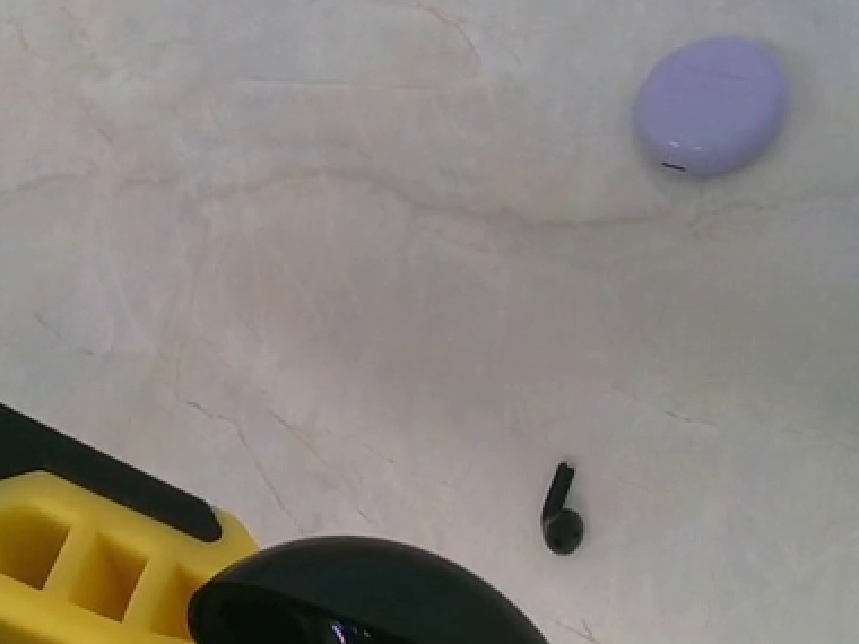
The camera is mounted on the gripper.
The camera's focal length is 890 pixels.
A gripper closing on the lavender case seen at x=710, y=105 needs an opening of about 5.0 centimeters.
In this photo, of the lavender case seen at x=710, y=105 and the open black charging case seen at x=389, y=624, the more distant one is the lavender case.
